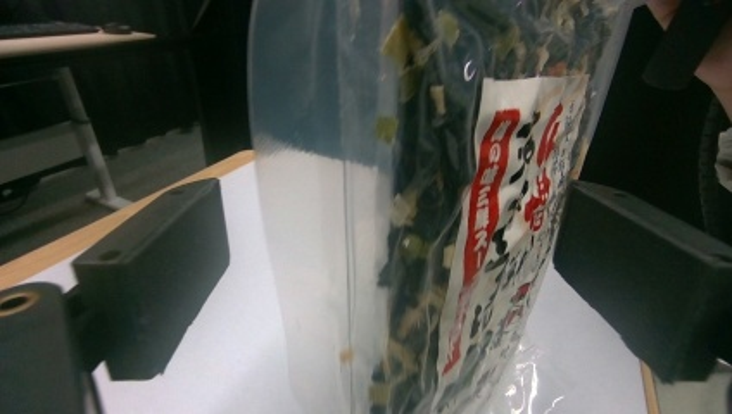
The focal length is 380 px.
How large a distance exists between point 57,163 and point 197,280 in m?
1.88

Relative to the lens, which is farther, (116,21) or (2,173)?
(116,21)

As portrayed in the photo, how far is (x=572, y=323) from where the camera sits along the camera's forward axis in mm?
322

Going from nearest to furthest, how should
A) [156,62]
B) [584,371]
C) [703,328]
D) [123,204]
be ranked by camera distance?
[703,328], [584,371], [123,204], [156,62]

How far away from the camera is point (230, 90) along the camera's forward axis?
4.559 feet

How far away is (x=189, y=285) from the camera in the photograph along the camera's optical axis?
0.08 metres

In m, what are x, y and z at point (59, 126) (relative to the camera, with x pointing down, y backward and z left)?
(-0.323, -1.486, 1.226)

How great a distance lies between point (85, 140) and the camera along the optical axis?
5.041 ft

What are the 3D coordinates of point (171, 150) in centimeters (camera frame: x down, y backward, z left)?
(-34.4, -226.7, 118.1)

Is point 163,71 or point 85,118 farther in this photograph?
point 163,71

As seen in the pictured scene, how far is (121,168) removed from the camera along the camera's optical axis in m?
2.03

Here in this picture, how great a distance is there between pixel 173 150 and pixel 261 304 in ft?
7.42

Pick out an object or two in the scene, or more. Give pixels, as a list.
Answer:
- bag [449,214]

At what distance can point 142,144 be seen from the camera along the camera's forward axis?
2.26 m

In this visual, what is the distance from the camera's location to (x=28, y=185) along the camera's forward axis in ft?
5.69

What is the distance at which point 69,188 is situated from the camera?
6.018 feet

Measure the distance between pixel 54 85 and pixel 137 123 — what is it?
0.49 m

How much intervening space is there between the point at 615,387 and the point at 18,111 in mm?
2246
